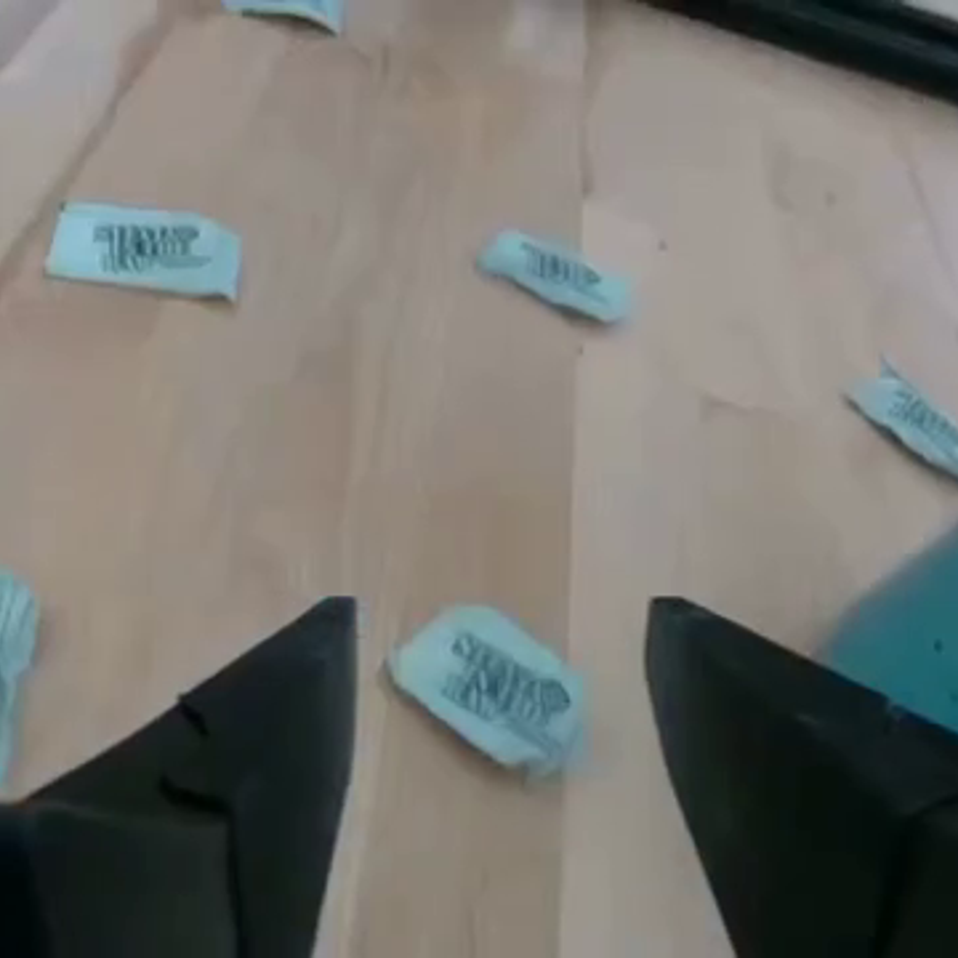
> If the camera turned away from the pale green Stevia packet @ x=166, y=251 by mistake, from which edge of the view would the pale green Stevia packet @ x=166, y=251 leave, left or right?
left
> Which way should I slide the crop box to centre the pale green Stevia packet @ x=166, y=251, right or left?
left
